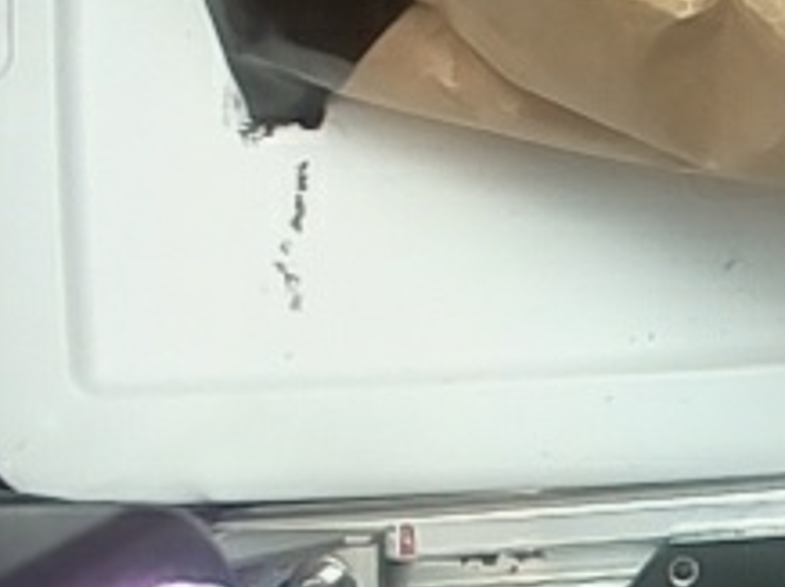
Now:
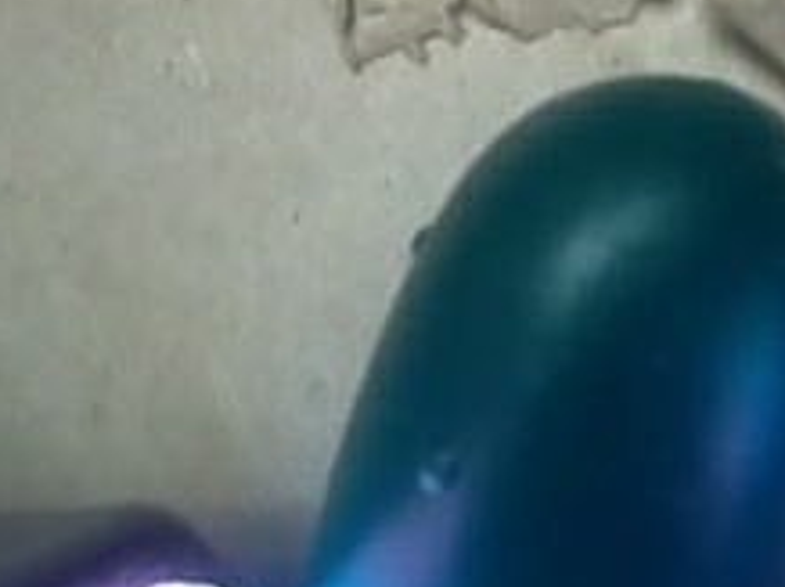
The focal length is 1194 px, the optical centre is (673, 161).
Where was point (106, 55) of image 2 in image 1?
out of view
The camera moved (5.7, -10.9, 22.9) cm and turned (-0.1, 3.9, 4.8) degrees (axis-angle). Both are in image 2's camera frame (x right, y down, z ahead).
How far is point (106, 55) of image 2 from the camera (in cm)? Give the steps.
Match in image 1: out of view, so can't triangulate
Depth ~ 7.9 cm
